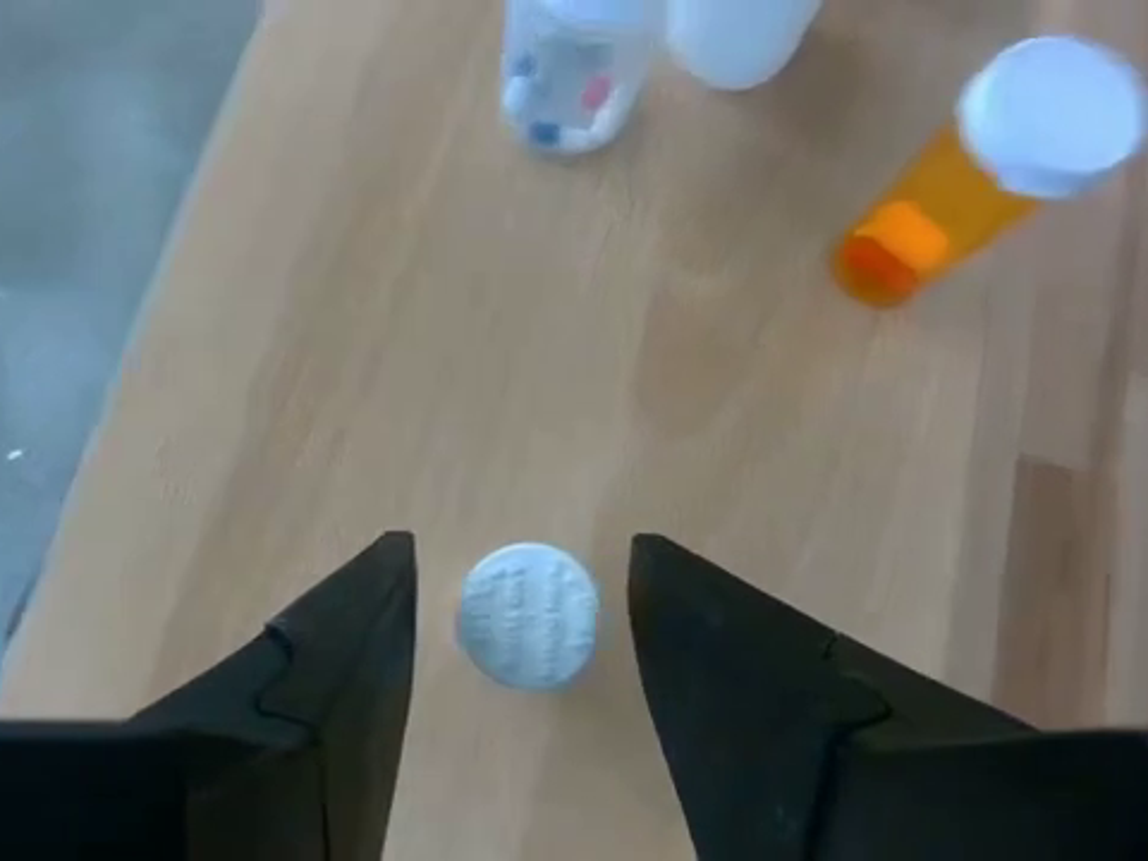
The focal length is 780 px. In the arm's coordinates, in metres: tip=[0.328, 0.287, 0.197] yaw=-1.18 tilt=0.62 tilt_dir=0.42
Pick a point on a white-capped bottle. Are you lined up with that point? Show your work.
White-capped bottle: pixel (529, 615)
Where the gripper would land if lowered straight down: (538, 571)
Offset right in the image ~ -0.003 m
Offset up in the image ~ -0.006 m
Image right, in the arm's axes = (cos(yaw), sin(yaw)) = (cos(-1.18), sin(-1.18)) = (0.381, -0.925)
Image up, in the arm's axes = (-sin(yaw), cos(yaw)) = (0.925, 0.381)
Move = offset right * image right + offset up * image up = -0.003 * (0.381, -0.925) + (-0.006) * (0.925, 0.381) = (-0.007, 0.000) m
New position = tip + move = (0.328, 0.287) + (-0.007, 0.000) = (0.321, 0.287) m
Length of the move = sqrt((-0.007)**2 + 0.000**2) = 0.007 m
Lined up (within 0.02 m)? 0.007 < 0.02, so yes
